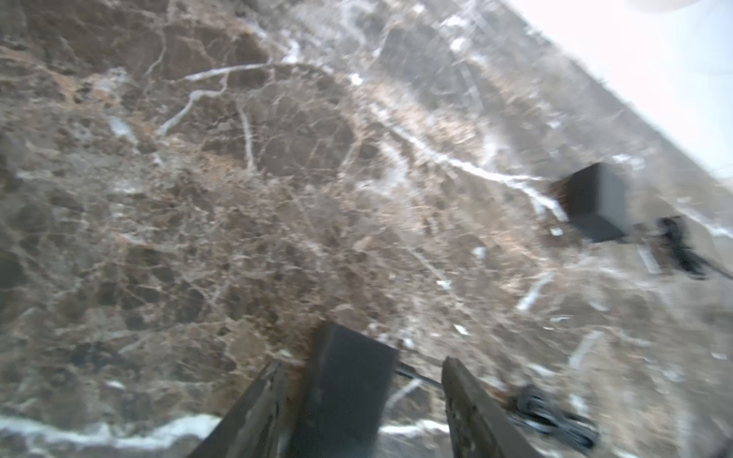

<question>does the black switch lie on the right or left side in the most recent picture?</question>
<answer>right</answer>
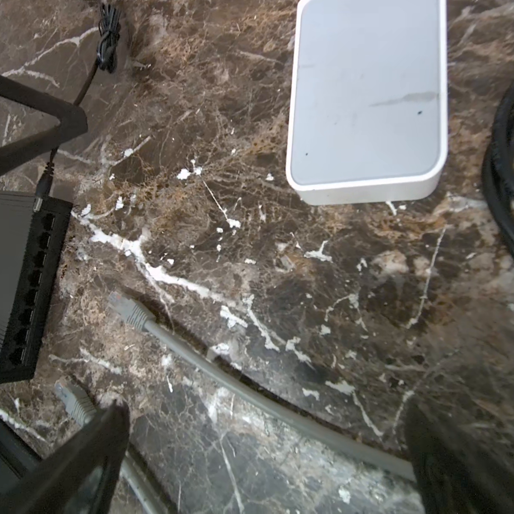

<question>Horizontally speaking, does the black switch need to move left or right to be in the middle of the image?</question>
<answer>right</answer>
